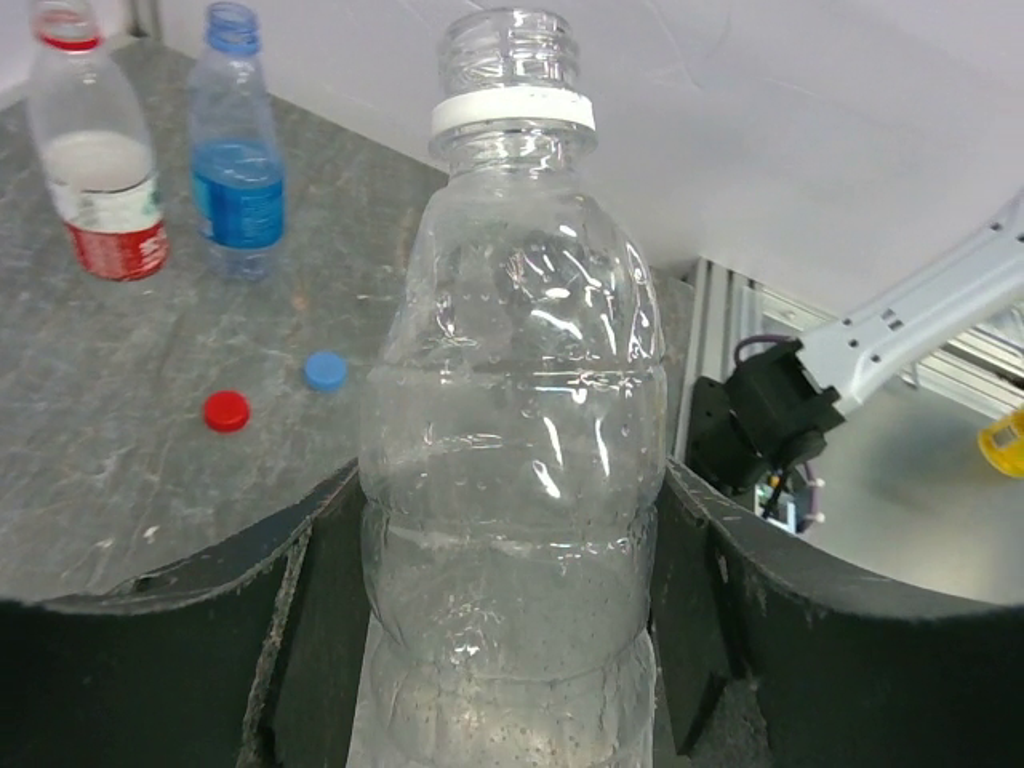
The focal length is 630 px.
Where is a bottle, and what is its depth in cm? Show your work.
Position in the image: (236, 159)
Opposite edges: (192, 144), (275, 138)
Apparent span = sqrt((275 - 192)^2 + (144 - 138)^2) = 83 px
True span ≈ 5.7 cm
Depth = focal length * true span / apparent span = 630 * 5.7 / 83 = 43.3 cm
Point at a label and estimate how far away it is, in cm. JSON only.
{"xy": [244, 216], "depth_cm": 48.7}
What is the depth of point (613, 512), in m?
0.100
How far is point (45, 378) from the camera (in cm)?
44.5
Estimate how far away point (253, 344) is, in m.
0.516
